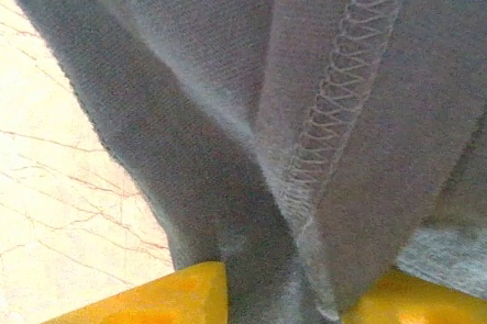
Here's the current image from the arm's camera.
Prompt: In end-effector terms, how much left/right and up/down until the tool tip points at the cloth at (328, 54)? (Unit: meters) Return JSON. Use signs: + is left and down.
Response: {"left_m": -0.007, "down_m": -0.052}

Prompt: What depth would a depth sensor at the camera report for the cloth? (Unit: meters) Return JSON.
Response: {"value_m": 0.069}

